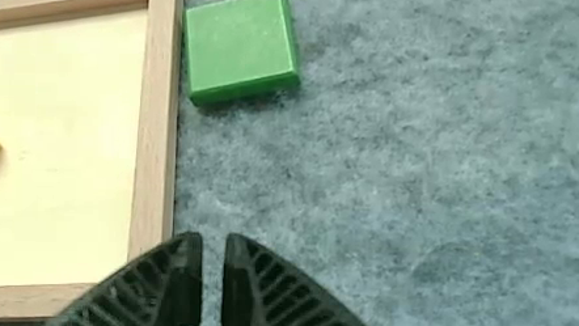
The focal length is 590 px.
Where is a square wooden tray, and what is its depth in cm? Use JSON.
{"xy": [64, 66], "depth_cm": 20.9}
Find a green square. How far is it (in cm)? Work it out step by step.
Pixel: (240, 38)
Edges: (188, 57), (292, 36)
Apparent size = √((292 − 188)² + (57 − 36)²) = 106 px
Real size ≈ 3.4 cm
Distance from the camera = focal length × real size ÷ apparent size = 590 × 3.4 ÷ 106 = 18.9 cm
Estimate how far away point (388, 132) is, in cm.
17.3
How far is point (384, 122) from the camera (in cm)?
17.5
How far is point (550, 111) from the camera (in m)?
0.165
